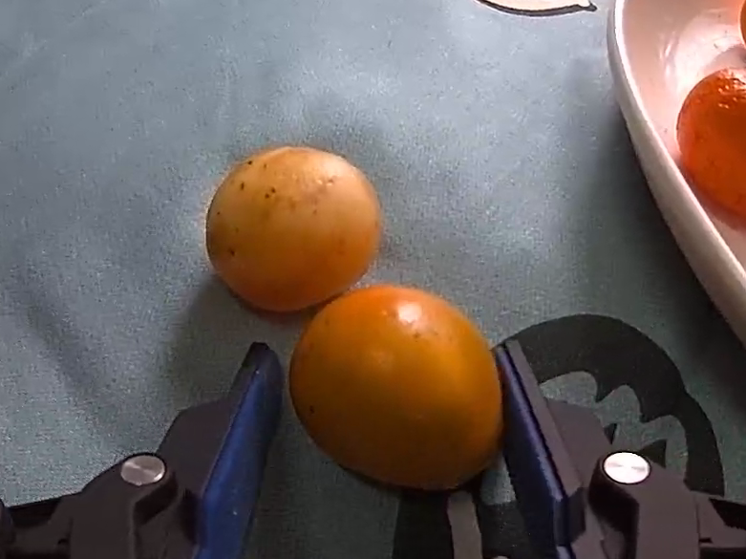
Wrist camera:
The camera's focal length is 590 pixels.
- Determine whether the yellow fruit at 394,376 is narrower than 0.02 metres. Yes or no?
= No.
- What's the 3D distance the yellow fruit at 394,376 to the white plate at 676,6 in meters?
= 0.183
